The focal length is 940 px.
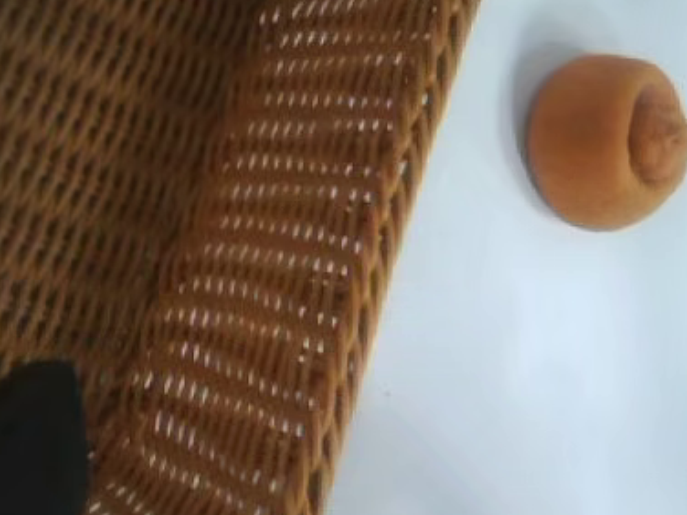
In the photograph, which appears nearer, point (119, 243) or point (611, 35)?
point (119, 243)

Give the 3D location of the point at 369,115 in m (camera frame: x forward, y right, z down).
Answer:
(0.281, 0.008, -0.042)

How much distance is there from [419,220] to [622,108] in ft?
0.33

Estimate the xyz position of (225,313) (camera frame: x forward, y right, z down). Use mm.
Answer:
(299, -37, 17)

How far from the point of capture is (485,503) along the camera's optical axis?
1.445ft

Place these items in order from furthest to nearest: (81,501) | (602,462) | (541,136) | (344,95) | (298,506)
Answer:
(602,462), (541,136), (344,95), (298,506), (81,501)

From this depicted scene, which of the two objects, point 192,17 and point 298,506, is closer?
point 298,506

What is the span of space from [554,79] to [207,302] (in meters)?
0.21

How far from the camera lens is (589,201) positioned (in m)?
0.42

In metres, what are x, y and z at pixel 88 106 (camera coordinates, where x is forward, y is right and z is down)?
(0.298, -0.079, -0.047)

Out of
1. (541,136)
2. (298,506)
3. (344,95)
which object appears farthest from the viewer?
(541,136)

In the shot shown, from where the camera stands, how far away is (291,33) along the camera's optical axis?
0.32m

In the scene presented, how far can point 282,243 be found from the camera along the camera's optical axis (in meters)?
0.29

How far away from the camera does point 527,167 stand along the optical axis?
44.1cm

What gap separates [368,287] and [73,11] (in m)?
0.13

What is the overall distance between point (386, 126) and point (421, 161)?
1.5 cm

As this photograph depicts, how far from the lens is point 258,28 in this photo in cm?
32.9

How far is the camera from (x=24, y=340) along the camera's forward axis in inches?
11.51

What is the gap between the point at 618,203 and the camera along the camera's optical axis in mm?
415

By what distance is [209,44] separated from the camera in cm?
32.2

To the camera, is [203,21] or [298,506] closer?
[298,506]

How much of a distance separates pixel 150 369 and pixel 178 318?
1.9 cm

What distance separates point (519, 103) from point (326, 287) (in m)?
0.20
